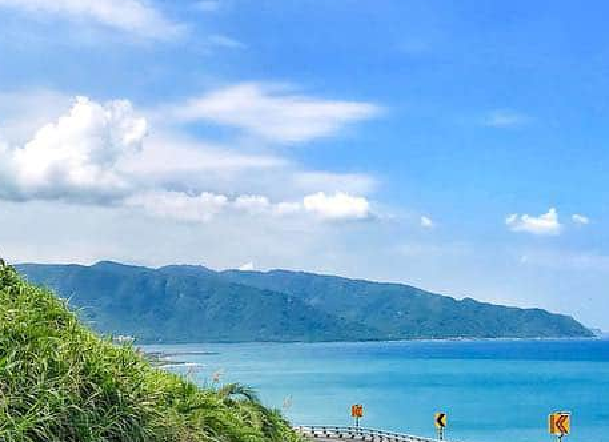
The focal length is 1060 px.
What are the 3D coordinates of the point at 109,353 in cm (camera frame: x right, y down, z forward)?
(-348, 236, 1970)

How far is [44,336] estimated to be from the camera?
1657 centimetres

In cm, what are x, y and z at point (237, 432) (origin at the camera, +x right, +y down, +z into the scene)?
(-122, 394, 2044)

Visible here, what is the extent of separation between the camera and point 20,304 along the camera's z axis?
19.7m

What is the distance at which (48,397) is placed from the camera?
14703 millimetres

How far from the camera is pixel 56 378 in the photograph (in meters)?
15.4

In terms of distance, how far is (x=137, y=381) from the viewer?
18.5 metres

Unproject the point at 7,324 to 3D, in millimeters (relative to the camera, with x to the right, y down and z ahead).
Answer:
(-4463, 1533, 16584)

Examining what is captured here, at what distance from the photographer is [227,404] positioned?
23.0m

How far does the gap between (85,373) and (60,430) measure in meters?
1.44

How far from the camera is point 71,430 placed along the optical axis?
1475 centimetres

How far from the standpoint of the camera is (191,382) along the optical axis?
22.0 m

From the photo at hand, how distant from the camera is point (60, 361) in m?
15.9
